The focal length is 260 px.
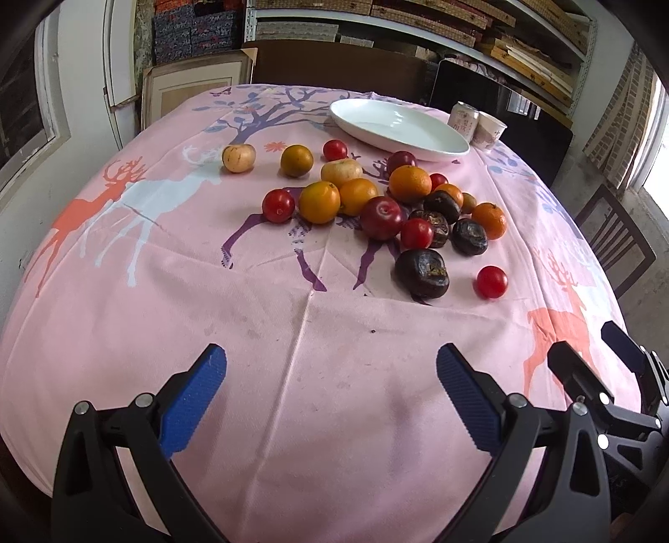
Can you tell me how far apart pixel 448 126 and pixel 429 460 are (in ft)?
1.783

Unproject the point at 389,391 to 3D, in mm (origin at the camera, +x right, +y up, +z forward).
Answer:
(37, -73, 147)

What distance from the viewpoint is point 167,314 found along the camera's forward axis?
156 mm

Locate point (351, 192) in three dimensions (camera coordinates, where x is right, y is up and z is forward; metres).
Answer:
(0.019, 0.075, 0.226)

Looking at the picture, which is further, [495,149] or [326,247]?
[495,149]

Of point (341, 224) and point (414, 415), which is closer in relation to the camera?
point (414, 415)

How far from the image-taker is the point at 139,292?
159 millimetres

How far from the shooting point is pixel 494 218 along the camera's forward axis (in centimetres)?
24.0

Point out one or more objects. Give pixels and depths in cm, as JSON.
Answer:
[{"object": "empty white plate", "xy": [397, 129], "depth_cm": 41.9}, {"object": "drink can", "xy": [464, 119], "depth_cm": 41.7}, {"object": "paper cup", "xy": [489, 130], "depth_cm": 41.7}]

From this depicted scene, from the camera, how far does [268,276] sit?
19.1cm

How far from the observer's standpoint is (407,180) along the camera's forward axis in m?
0.246

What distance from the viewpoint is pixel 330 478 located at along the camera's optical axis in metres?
0.110

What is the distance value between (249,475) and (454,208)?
27.7 centimetres

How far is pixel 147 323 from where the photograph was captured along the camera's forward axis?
0.147m

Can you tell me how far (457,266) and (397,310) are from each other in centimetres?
9.2

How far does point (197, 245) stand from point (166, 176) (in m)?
0.139

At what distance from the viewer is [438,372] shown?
0.359ft

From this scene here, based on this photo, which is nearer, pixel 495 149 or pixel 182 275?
pixel 182 275
